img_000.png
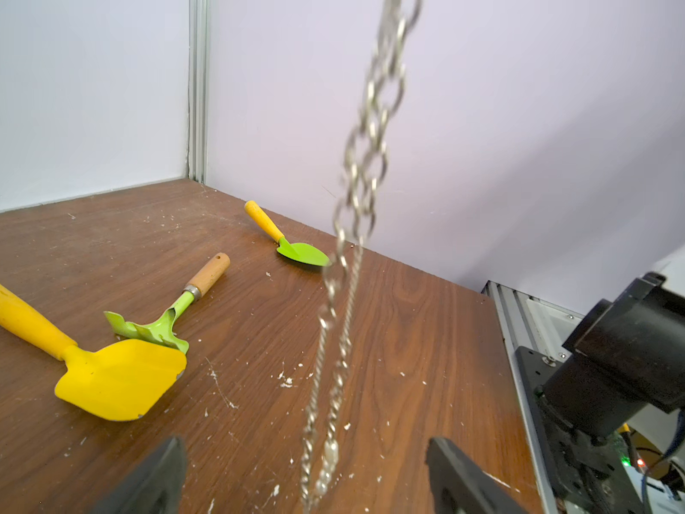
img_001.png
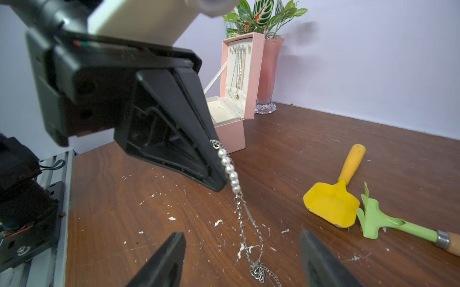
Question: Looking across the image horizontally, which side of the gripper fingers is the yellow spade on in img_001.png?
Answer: Right

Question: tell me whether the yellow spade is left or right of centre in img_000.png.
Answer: Left

